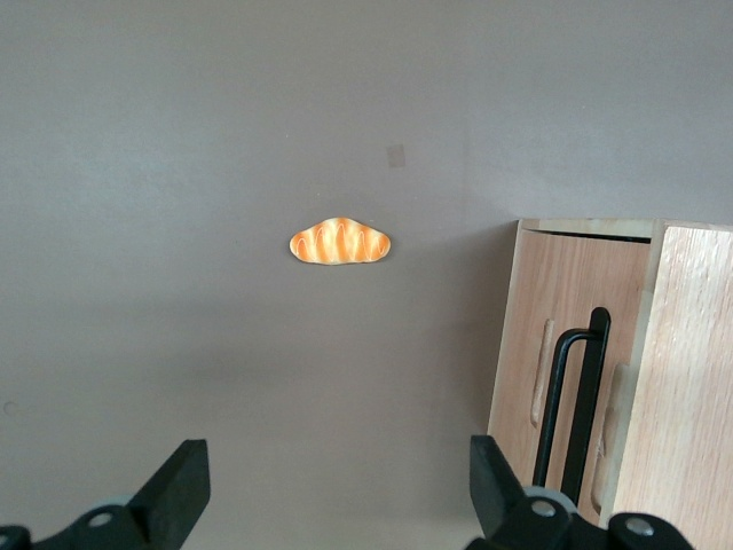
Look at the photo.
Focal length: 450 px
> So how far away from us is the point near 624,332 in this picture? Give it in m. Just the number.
0.34
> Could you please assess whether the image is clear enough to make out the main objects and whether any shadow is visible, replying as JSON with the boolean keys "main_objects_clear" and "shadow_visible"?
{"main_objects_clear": true, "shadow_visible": true}
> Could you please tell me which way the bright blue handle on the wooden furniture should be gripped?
The handle on the wooden furniture is black, not bright blue.
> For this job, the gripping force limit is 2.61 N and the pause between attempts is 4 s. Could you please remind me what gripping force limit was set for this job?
The gripping force limit for this job is 2.61 N.
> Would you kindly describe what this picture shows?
A small orange-and-cream, bread-shaped item lies on a plain grey surface, with a light-wood piece of furniture with a handle at the right and dark gripper fingers at the bottom edge.
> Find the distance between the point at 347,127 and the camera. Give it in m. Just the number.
0.61
